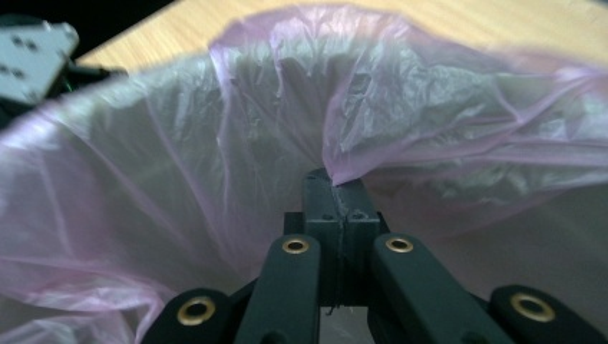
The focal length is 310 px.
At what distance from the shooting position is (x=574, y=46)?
0.314m

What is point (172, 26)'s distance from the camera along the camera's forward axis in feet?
1.333

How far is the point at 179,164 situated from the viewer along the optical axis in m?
0.109

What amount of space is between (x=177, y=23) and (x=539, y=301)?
1.522 feet

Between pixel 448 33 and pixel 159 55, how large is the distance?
13.43 inches

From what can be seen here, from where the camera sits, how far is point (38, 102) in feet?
0.623

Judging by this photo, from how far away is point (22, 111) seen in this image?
192 millimetres

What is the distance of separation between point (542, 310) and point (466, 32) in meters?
0.366

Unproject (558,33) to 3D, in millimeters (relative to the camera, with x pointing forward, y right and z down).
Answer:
(324, 267, -145)

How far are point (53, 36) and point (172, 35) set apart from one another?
0.713 ft

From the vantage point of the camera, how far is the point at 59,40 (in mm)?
202

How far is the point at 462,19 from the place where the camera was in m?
0.349

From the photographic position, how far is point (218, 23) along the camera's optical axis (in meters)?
0.397

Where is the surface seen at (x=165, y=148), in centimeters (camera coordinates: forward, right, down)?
(11.5, -5.1, -0.9)
